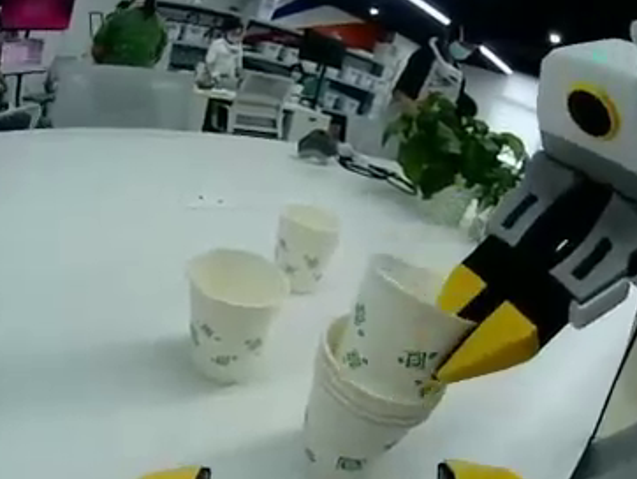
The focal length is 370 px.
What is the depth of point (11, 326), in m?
0.242
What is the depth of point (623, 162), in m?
0.115
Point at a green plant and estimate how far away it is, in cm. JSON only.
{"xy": [446, 147], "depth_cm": 76.9}
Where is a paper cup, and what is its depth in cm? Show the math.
Position in the image: (238, 287)
Endpoints: (238, 250), (238, 381)
Size in the image = 381 - 250 = 131 px
Real size: about 10.0 cm
Depth = focal length * real size / size in the image = 370 * 10.0 / 131 = 28.2 cm
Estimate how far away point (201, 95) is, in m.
2.450
